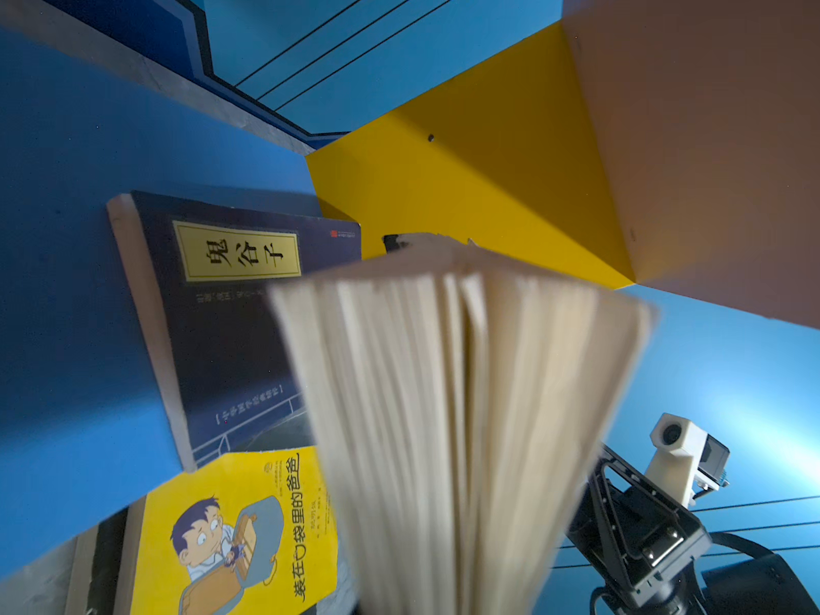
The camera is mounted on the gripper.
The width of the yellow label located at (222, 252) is 2.9 centimetres.
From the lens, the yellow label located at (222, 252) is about 19.7 centimetres away.
